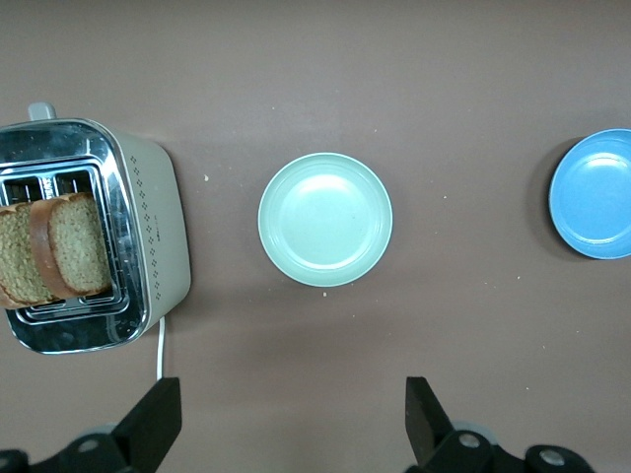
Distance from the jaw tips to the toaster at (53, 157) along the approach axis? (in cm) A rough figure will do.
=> 23 cm in the pointing direction.
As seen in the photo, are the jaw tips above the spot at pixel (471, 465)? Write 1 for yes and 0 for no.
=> 1.
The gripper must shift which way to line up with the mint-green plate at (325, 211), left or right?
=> It's right for the mint-green plate at (325, 211).
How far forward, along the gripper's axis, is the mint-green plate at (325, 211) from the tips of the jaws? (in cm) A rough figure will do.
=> I'd say 42 cm.
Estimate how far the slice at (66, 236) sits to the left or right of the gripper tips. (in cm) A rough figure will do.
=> It's 24 cm left.
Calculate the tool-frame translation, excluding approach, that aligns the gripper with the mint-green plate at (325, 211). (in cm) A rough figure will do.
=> It's 2 cm right and 7 cm up in the gripper's frame.
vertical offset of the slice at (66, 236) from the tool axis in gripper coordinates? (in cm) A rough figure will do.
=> For the arm to point straight at the slice at (66, 236), its up/down shift in the gripper's own frame is 5 cm up.
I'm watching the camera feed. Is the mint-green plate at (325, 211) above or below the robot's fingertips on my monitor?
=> In the image, the mint-green plate at (325, 211) is above the robot's fingertips.
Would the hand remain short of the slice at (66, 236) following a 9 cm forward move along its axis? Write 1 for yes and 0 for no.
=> 1
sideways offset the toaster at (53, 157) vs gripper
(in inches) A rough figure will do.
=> Estimate: 10 in left.
